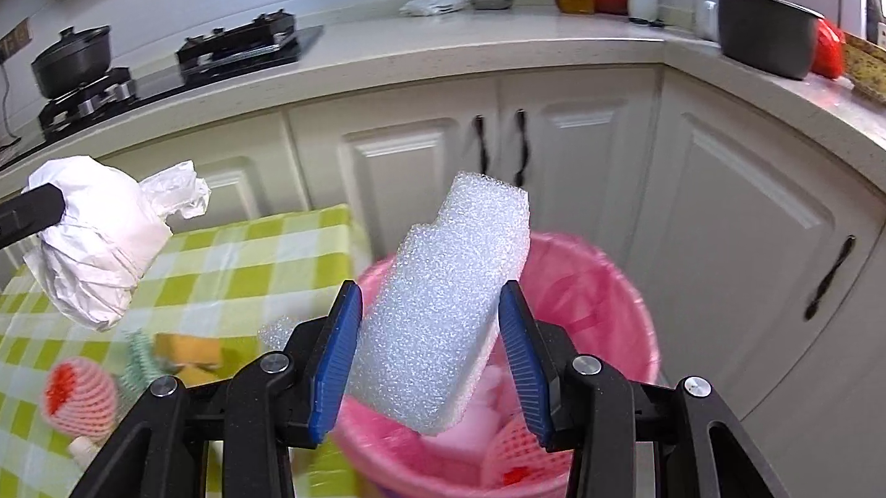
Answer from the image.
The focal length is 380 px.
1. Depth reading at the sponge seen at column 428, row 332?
approx. 102 mm
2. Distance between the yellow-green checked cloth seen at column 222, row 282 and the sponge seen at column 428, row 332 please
approx. 406 mm
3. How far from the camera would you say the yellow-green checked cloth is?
approx. 412 mm
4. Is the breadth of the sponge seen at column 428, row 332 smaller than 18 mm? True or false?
false
